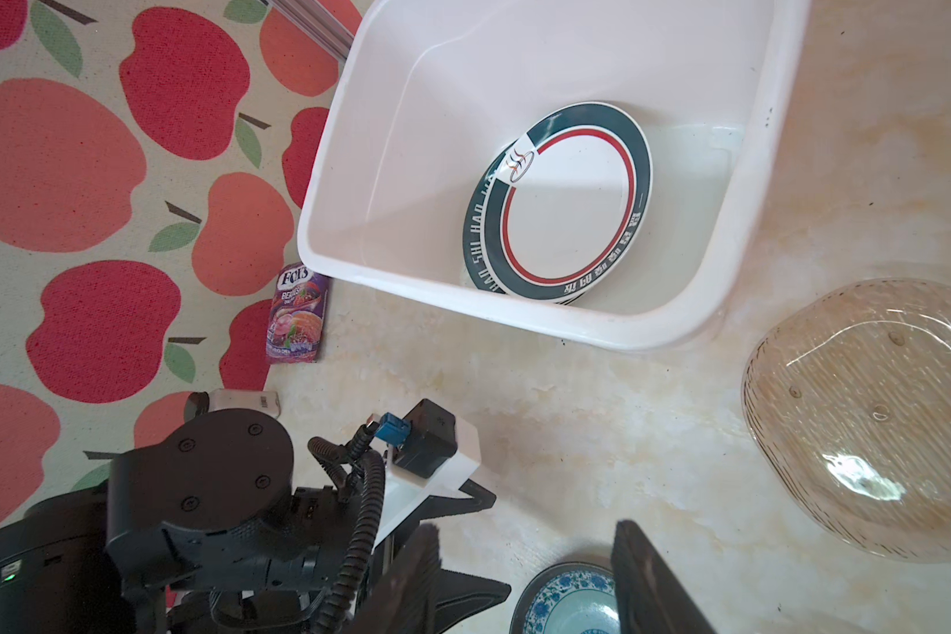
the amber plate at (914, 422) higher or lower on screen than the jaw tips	higher
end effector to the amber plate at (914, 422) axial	12.4 cm
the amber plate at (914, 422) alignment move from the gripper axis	right 24.3 cm, down 7.3 cm
